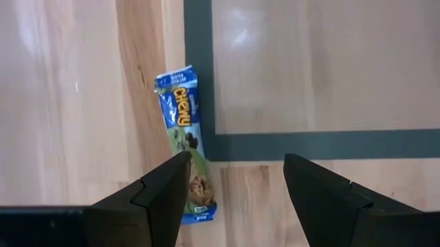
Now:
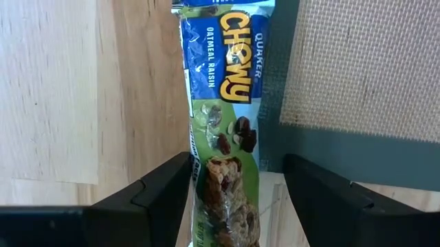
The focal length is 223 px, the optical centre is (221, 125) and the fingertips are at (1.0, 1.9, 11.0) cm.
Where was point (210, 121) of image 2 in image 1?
[174, 136]
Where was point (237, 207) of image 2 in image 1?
[193, 177]
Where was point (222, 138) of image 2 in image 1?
[181, 144]
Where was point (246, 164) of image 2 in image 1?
[195, 154]
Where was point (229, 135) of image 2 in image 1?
[184, 142]
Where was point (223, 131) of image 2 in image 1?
[180, 140]
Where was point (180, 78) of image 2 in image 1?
[162, 119]
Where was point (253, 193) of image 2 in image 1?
[202, 169]
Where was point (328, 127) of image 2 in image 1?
[241, 133]
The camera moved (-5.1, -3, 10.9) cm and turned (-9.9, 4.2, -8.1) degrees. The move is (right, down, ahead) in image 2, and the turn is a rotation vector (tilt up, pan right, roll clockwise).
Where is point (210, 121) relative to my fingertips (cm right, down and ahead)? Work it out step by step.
Same point in image 1: (174, 136)
Lens distortion: small
Without the rotation = (174, 136) rotated by (9.9, -4.2, 8.1) degrees = (158, 89)
Disparity in x = 158 - 210 = -52 px
Pixels from centre = 158 - 221 = -63 px
Depth = (focal length * move right - pixels from centre * move ahead) / disparity = (223 * (-5.1) - (-63) * 10.9) / (-52) = (-1137.3 - (-686.7)) / (-52) = -450.6 / (-52) = 8.7 cm
Right of the camera = (x - centre x) * depth / focal length = (210 - 221) * 8.7 / 223 = -0.4 cm
Down from the camera = (y - centre y) * depth / focal length = (121 - 125) * 8.7 / 223 = -0.2 cm
From the fingertips = (right, down, depth) - fingertips = (-0.4, -0.2, 8.7) - (1.0, 1.9, 11.0) = (-1.4, -2.1, -2.3) cm
Is that point where the fingertips would close? no
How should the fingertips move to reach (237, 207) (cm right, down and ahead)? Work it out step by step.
Same point in image 1: (193, 177)
Lens distortion: small
Without the rotation = (193, 177) rotated by (9.9, -4.2, 8.1) degrees = (173, 133)
Disparity in y = 133 - 207 = -74 px
Pixels from centre = 133 - 125 = 8 px
Depth = (focal length * move down - pixels from centre * move ahead) / disparity = (223 * (-3) - 8 * 10.9) / (-74) = (-669 - 87.2) / (-74) = -756.2 / (-74) = 10.2 cm
Right of the camera = (x - centre x) * depth / focal length = (237 - 221) * 10.2 / 223 = 0.7 cm
Down from the camera = (y - centre y) * depth / focal length = (207 - 125) * 10.2 / 223 = 3.8 cm
From the fingertips = (right, down, depth) - fingertips = (0.7, 3.8, 10.2) - (1.0, 1.9, 11.0) = (-0.3, 1.9, -0.8) cm
Is that point where the fingertips would close? maybe
